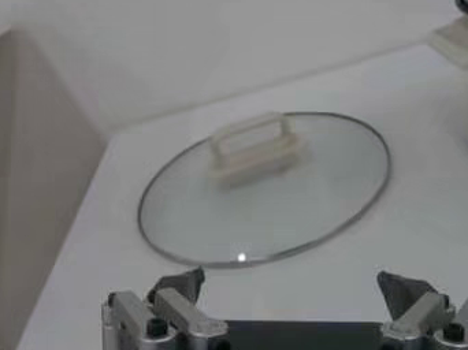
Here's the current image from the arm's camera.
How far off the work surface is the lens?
10.3 inches
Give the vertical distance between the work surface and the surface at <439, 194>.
0.0 inches
